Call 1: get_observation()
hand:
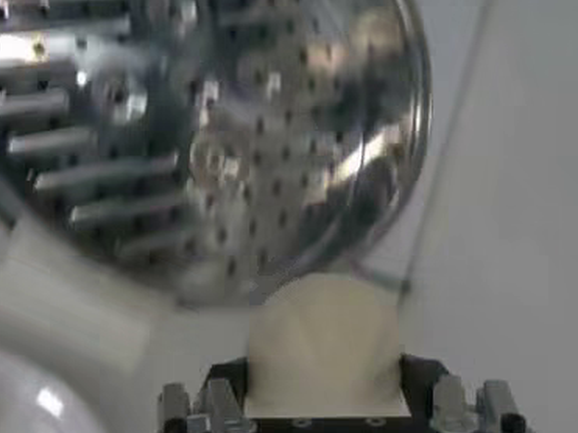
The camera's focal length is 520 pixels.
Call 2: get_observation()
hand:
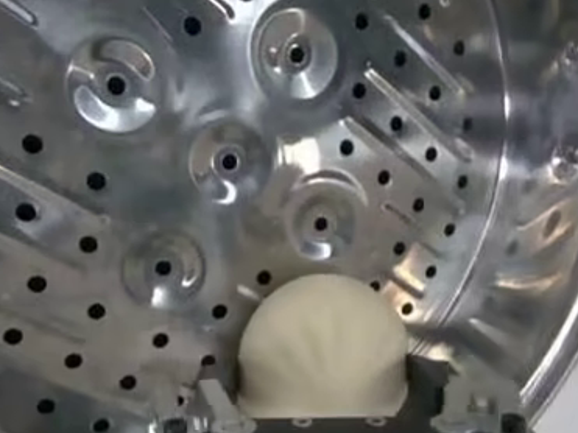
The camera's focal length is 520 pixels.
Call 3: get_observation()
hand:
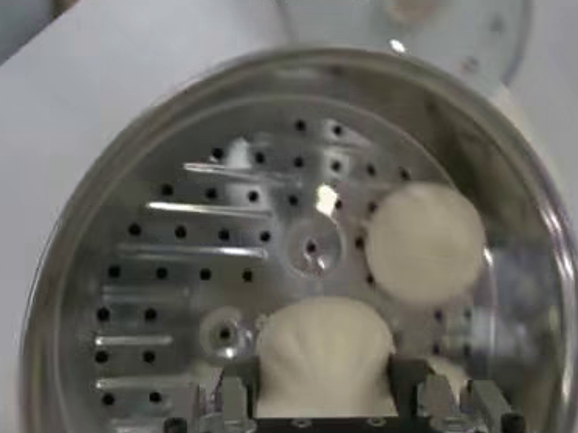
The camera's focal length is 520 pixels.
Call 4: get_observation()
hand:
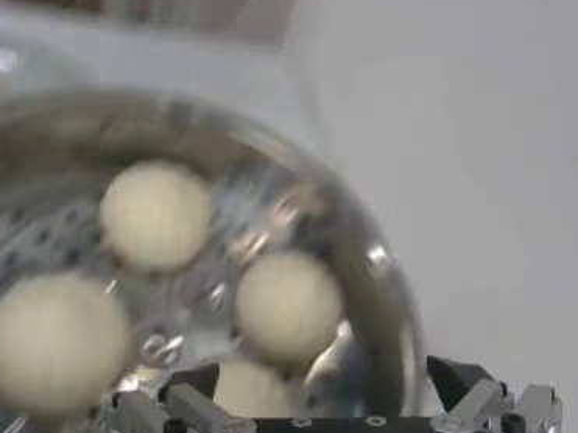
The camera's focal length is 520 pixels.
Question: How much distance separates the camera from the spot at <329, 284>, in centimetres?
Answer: 33.6 centimeters

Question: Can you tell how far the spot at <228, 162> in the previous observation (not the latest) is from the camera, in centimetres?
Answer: 29.9 centimeters

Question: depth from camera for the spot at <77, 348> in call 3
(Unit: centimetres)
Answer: 25.9 centimeters

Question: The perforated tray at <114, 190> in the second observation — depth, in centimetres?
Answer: 19.3 centimeters

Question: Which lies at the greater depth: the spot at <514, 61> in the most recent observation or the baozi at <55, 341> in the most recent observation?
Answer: the spot at <514, 61> in the most recent observation

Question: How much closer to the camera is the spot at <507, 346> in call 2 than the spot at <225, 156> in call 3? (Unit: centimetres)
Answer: 5.7 centimeters

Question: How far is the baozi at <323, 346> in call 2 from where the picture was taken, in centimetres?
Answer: 22.3 centimeters

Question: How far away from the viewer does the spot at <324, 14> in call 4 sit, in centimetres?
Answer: 78.7 centimeters

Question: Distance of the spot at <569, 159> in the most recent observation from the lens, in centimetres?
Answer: 44.0 centimeters

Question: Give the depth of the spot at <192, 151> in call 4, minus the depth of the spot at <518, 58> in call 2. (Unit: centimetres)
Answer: 15.8 centimeters

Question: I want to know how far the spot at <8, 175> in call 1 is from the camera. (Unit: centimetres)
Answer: 28.3 centimeters

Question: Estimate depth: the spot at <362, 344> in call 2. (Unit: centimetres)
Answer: 22.3 centimeters

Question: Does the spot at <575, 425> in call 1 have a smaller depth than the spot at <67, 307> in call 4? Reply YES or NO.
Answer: NO

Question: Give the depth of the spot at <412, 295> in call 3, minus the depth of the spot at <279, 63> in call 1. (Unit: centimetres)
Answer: -6.6 centimeters

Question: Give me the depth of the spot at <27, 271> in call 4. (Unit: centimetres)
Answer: 31.9 centimeters

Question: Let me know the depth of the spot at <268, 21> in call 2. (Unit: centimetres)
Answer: 20.2 centimeters

